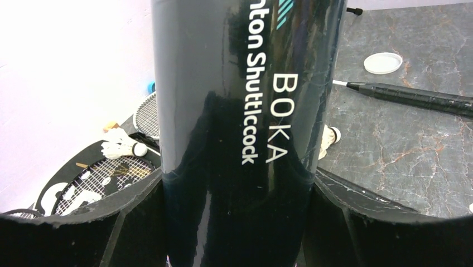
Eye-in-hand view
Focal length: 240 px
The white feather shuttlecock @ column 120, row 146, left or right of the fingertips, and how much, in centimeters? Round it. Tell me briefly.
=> 24 centimetres left, approximately.
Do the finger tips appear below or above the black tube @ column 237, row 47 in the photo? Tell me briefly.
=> The finger tips appear below the black tube @ column 237, row 47 in the photo.
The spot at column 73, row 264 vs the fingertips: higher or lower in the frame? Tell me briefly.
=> In the frame, the spot at column 73, row 264 appears lower than the fingertips.
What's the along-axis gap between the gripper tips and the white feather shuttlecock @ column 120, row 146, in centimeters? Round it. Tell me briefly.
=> Close to 21 centimetres.
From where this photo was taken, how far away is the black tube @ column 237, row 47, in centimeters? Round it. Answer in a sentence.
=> It's roughly 7 centimetres from the lens.
